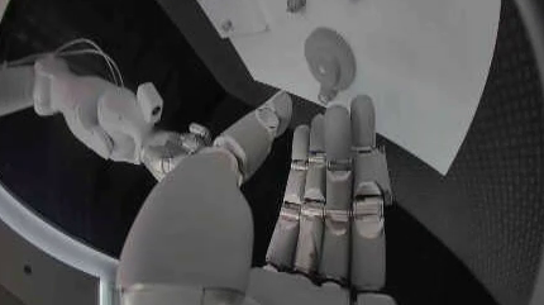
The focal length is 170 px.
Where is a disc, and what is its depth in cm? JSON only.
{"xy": [330, 58], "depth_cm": 14.2}
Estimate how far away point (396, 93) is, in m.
0.120
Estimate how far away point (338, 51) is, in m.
0.131
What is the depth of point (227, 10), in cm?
20.9
